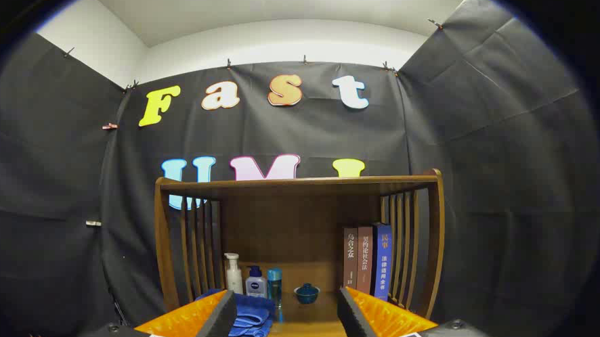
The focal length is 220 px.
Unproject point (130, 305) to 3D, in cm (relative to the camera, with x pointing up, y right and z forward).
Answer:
(-87.5, -100.3, 75.2)

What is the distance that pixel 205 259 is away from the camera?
0.53m

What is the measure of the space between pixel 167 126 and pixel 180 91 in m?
0.36

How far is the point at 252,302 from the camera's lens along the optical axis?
1.384ft

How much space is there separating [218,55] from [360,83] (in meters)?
1.15

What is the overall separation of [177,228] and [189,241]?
1.910 feet

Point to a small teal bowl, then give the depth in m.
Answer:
[307, 293], 0.518 m

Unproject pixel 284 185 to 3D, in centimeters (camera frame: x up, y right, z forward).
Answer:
(-3.5, -2.7, 39.9)

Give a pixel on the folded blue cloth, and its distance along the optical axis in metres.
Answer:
(250, 322), 0.341 metres

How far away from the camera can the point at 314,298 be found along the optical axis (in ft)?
1.70

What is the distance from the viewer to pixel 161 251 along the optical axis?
336mm

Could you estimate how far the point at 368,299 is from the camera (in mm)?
110

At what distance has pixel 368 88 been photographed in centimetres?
140.7

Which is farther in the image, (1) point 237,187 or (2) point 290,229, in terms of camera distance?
(2) point 290,229

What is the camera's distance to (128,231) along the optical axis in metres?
0.91

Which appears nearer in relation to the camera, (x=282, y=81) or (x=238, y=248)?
(x=238, y=248)

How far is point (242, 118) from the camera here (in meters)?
1.23

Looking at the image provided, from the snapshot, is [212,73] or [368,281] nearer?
[368,281]

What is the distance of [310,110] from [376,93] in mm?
518
